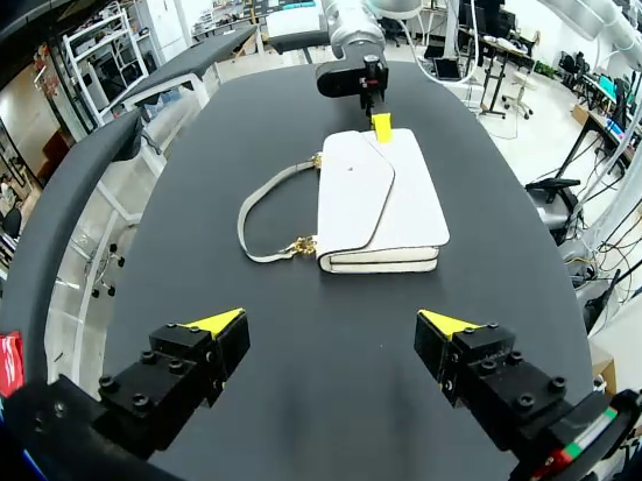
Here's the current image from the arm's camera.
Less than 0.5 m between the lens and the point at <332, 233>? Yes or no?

yes

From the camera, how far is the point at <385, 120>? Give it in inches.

11.9 in

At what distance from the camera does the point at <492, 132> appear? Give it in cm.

156.9 cm

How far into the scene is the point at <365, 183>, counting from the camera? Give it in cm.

27.1 cm

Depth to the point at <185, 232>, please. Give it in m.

0.342 m

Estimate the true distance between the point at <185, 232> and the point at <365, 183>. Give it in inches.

10.8 in

